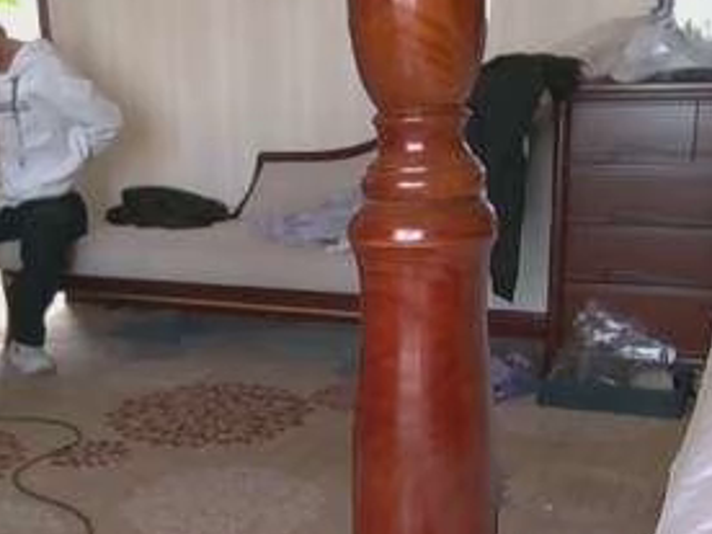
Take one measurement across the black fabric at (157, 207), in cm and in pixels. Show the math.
Real size ≈ 43.0 cm
Edge pixels: (114, 207), (225, 207)
Apparent size = 225 - 114 = 111 px
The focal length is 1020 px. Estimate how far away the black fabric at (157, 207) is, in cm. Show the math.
Distance = focal length * real size / apparent size = 1020 * 43.0 / 111 = 395.1 cm
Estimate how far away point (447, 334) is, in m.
0.618
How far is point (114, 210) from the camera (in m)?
3.993
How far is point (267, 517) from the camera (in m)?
2.248
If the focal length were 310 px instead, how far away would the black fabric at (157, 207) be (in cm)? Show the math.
Distance = focal length * real size / apparent size = 310 * 43.0 / 111 = 120.1 cm
